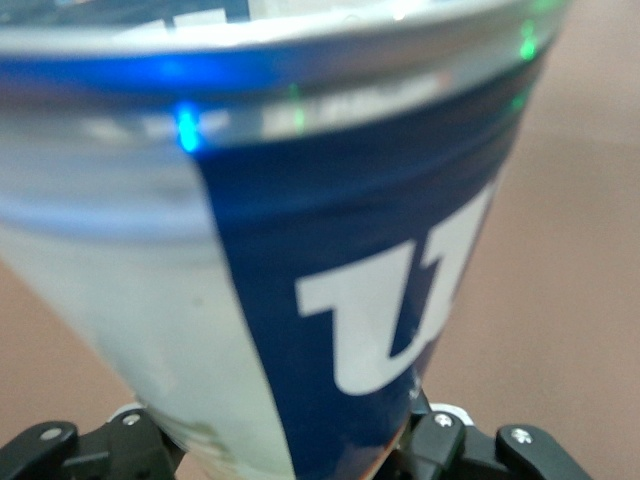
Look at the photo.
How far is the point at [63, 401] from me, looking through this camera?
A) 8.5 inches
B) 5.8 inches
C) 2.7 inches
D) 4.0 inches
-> A
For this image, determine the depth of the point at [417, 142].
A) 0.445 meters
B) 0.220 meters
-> B
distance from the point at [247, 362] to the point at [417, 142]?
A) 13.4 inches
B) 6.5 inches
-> B
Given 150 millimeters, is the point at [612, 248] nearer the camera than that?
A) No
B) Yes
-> A
